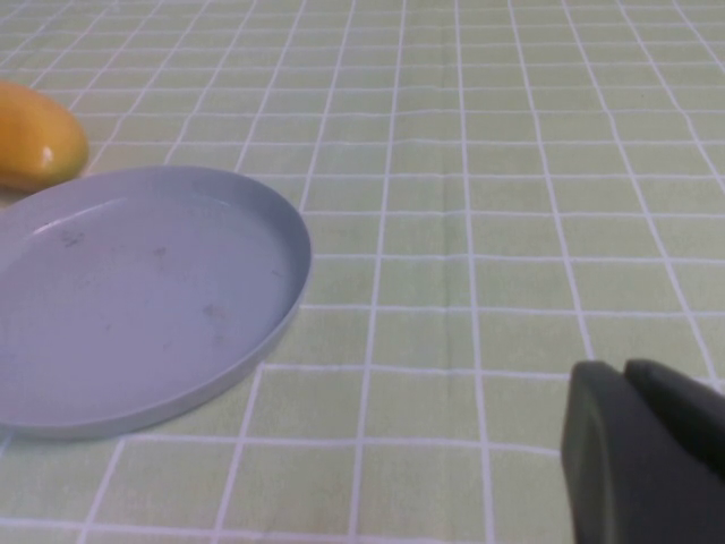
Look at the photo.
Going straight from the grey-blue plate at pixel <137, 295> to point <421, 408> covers 15.8 centimetres.
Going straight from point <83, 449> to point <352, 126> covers 28.3 centimetres.
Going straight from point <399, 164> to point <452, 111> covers 7.8 centimetres.
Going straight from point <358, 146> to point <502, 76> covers 14.4 centimetres.
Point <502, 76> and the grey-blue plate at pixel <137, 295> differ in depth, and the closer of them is the grey-blue plate at pixel <137, 295>.
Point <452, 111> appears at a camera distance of 48.5 centimetres.
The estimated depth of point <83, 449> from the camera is 28.4 centimetres.
